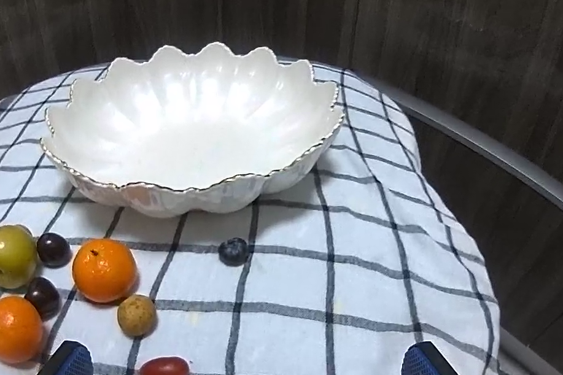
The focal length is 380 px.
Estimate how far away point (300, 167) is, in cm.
27.2
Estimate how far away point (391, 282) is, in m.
0.262
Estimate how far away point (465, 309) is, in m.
0.232
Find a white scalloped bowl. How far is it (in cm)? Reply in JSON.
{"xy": [175, 133], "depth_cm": 40.3}
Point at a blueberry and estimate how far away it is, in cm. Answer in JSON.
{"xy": [233, 252], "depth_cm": 27.4}
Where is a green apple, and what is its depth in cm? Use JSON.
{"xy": [8, 252], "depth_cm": 23.6}
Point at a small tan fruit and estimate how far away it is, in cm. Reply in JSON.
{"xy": [137, 313], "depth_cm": 22.5}
